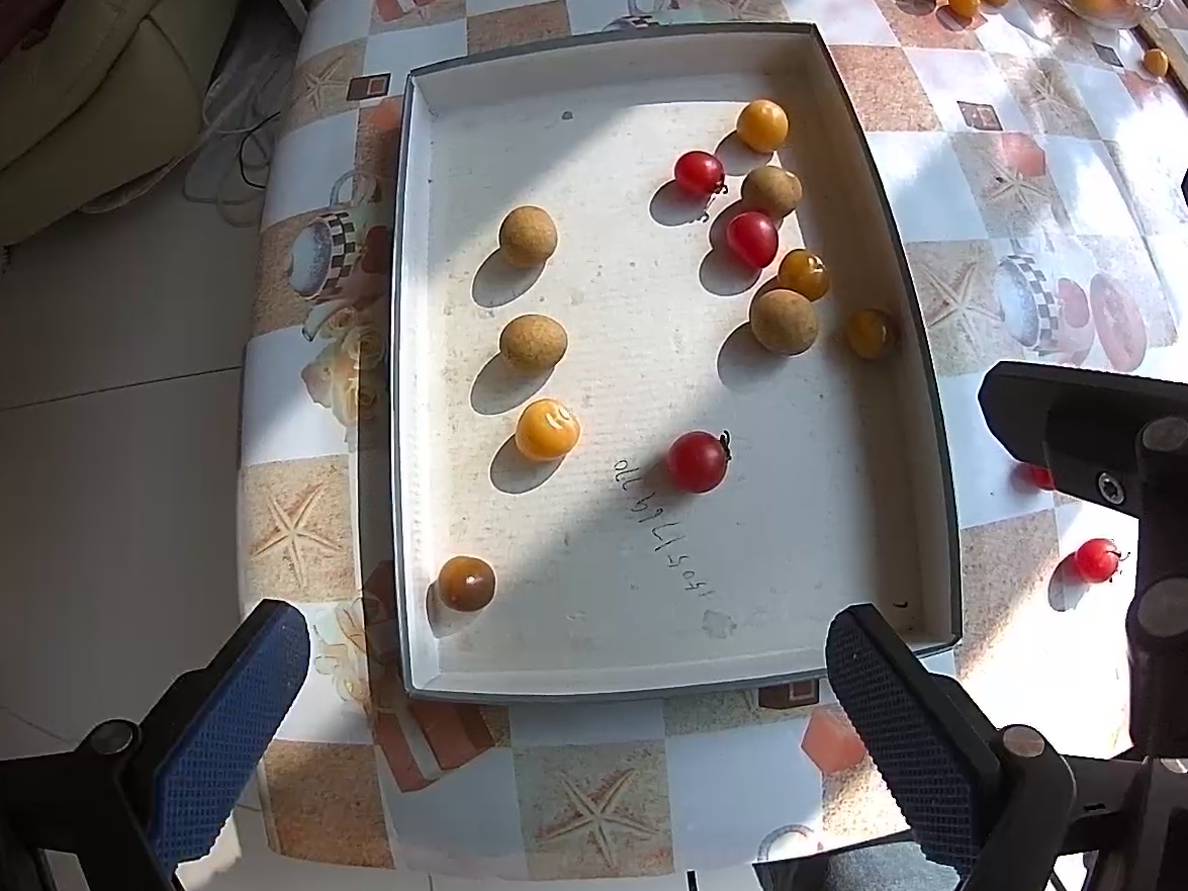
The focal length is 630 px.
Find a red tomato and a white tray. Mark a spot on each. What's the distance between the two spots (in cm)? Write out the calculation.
Red tomato: pixel (698, 462), depth ≈ 22.7 cm
White tray: pixel (640, 645), depth ≈ 23.6 cm
Difference in the image plane ≈ 7.6 cm
Depth difference = 23.6 − 22.7 = 0.9 cm
Distance = √(difference in the image plane² + depth difference²) = √(7.6² + 0.9²) = 7.7 cm
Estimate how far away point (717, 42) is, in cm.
26.6
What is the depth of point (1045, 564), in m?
0.214
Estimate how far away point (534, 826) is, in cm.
22.6
